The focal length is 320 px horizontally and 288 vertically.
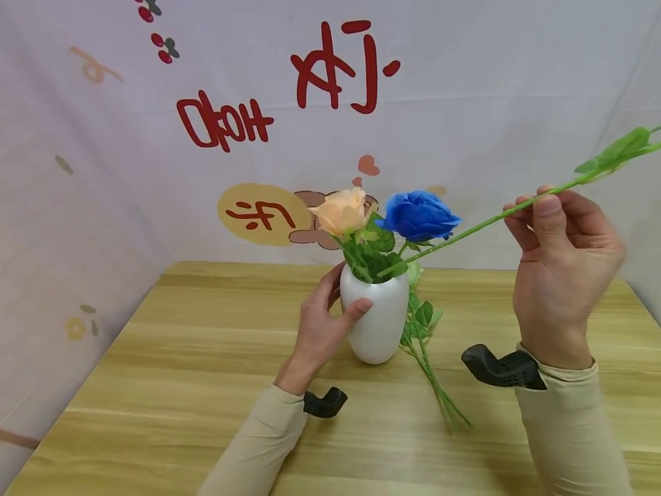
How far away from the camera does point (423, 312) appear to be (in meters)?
0.60

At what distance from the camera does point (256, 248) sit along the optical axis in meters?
0.71

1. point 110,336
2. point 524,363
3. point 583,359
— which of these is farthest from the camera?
point 110,336

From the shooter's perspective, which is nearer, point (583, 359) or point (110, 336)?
point (583, 359)

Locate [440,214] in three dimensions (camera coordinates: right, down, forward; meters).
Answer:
(0.114, -0.039, 0.326)

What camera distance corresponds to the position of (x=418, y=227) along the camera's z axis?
32.4 centimetres

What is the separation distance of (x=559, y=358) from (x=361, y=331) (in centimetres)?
23.8

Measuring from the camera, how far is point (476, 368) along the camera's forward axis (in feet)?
0.95

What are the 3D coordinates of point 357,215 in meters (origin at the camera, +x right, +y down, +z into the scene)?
(0.030, -0.041, 0.359)

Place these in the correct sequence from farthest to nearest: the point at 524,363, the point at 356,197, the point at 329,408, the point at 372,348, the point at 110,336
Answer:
the point at 110,336
the point at 372,348
the point at 329,408
the point at 356,197
the point at 524,363

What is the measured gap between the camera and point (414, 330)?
23.08 inches

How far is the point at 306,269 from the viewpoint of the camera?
74.1 centimetres

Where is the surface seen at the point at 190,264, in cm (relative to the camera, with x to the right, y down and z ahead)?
(-32.5, 4.2, 77.9)

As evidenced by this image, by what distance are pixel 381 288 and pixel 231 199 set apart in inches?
15.08

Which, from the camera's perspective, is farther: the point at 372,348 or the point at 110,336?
the point at 110,336

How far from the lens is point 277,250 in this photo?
713 millimetres

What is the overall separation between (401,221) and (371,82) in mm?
240

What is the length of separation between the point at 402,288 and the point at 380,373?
0.729 feet

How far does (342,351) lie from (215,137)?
0.45 m

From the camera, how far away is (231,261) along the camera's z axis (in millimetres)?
722

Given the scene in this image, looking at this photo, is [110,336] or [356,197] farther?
[110,336]

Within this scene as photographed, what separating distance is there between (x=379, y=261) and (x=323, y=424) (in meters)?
0.29

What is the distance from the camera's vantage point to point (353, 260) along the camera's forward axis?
398 mm
